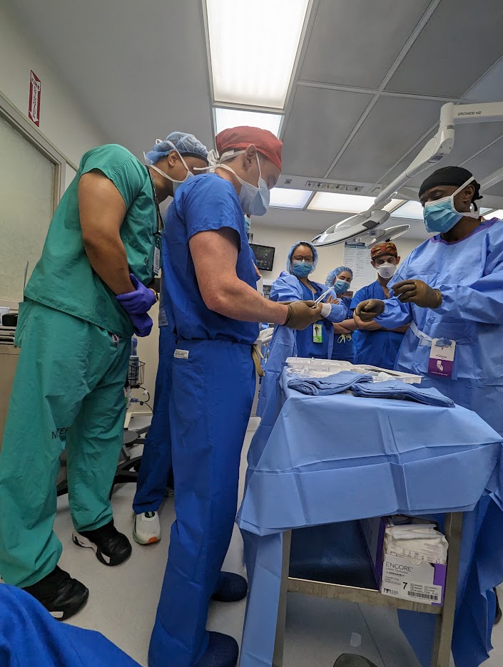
**Between point 0,565 and the black sneaker at 59,593, what's the distance?**
0.21 m.

**camera to the red surgical cap at 249,138 distance pls**
1.31 m.

**Which lies at the greater depth: the folded blue surgical towel at 402,393 or the black sneaker at 59,593?**
The black sneaker.

**Who's farther from the camera here, point 73,340 or point 195,0?**
Point 195,0.

**is point 98,420 nearer to camera compared to point 0,565
True or false?**
False.

**How far does the red surgical cap at 249,138 sit from the folded blue surgical towel at 402,393?**
0.95 m.

**How far is it from point 98,420 over to point 195,0?**
1.99 m.

